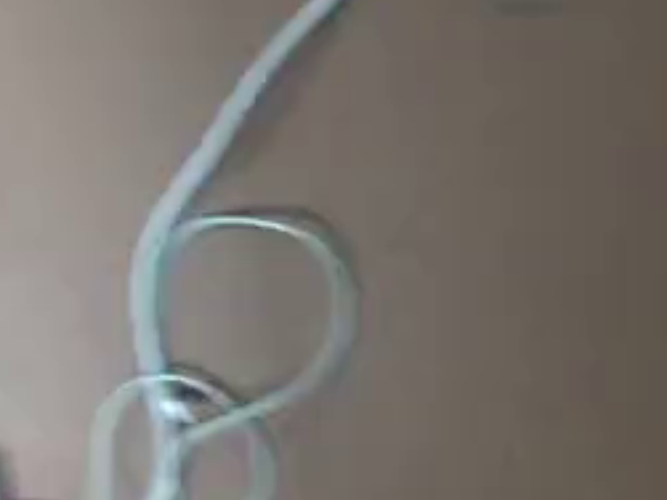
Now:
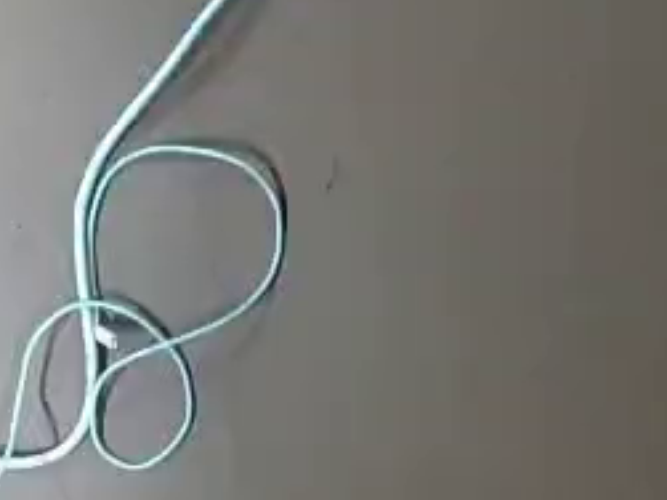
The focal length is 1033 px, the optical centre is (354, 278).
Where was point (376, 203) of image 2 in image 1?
[439, 264]
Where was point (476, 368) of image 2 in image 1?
[553, 425]
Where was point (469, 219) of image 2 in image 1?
[537, 276]
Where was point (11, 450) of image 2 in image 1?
out of view
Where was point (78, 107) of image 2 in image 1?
[132, 182]
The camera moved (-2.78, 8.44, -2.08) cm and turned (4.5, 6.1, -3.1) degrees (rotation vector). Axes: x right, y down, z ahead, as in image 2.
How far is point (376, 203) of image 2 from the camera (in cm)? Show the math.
Same point in image 1: (439, 264)
Lens distortion: small
With the camera's turn undone = (439, 264) rotated by (-4.5, -6.1, 3.1) degrees = (327, 347)
Shift in y = 347 - 203 = 144 px
Pixels from centre = 347 - 278 = 69 px
Depth = (focal length × move down - pixels from centre × move ahead) / shift = (1033 × 8.44 - 69 × (-2.08)) / 144 = (8718.52 - (-143.52)) / 144 = 8862.04 / 144 = 61.5 cm
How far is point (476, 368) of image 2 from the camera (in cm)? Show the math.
Same point in image 1: (553, 425)
Lens distortion: small
With the camera's turn undone = (553, 425) rotated by (-4.5, -6.1, 3.1) degrees = (432, 514)
Shift in y = 514 - 368 = 146 px
Pixels from centre = 514 - 278 = 236 px
Depth = (focal length × move down - pixels from centre × move ahead) / shift = (1033 × 8.44 - 236 × (-2.08)) / 146 = (8718.52 - (-490.88)) / 146 = 9209.4 / 146 = 63.1 cm
